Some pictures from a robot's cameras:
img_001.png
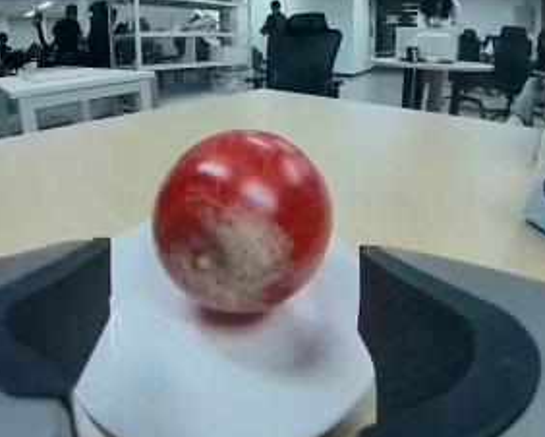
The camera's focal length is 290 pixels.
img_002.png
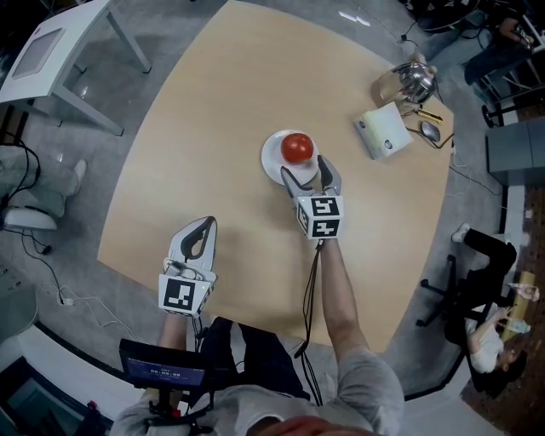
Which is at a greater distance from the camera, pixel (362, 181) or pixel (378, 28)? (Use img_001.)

Pixel (378, 28).

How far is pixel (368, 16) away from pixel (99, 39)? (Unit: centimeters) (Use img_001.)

Around 453 centimeters.

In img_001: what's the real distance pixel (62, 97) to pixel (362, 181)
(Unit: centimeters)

Around 103 centimeters.

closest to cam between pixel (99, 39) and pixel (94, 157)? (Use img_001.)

Pixel (94, 157).

